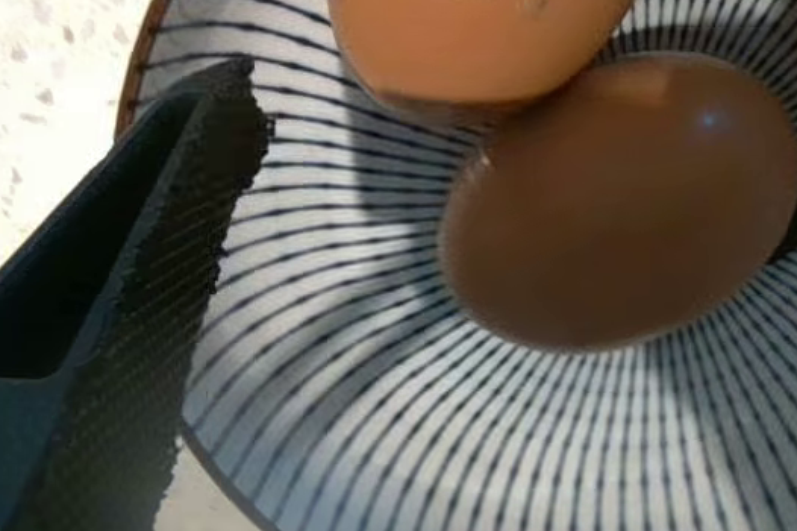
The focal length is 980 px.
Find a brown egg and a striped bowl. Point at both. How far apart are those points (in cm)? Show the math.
Brown egg: at (628, 193), depth ≈ 13.9 cm
Striped bowl: at (675, 492), depth ≈ 21.0 cm
Offset in the image plane ≈ 6.9 cm
Depth offset = 21.0 - 13.9 = 7.1 cm
Straight-line distance = sqrt(offset in the image plane^2 + depth offset^2) = sqrt(6.9^2 + 7.1^2) = 9.9 cm
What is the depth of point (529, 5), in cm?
12.6
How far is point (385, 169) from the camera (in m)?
0.18
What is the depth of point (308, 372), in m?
0.19
